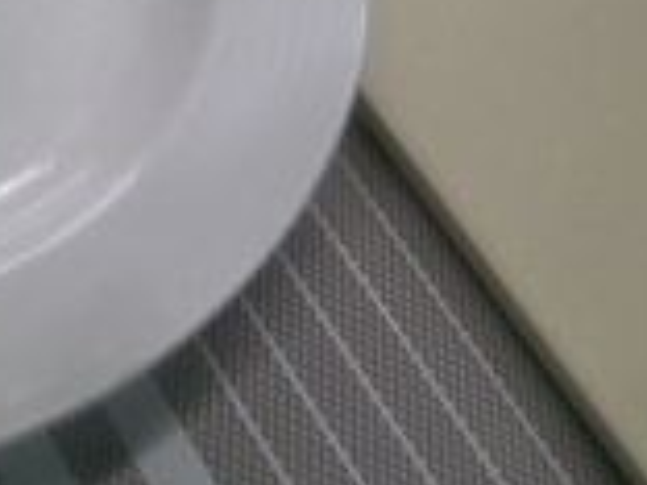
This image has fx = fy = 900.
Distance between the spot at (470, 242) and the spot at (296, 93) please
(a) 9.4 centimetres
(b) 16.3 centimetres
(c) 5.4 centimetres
(c)

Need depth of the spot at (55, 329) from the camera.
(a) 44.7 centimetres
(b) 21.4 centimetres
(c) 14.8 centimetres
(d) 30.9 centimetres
(c)

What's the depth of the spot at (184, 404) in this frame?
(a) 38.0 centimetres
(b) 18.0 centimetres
(b)

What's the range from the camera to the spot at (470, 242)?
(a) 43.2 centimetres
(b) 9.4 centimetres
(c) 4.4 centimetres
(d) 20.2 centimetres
(d)

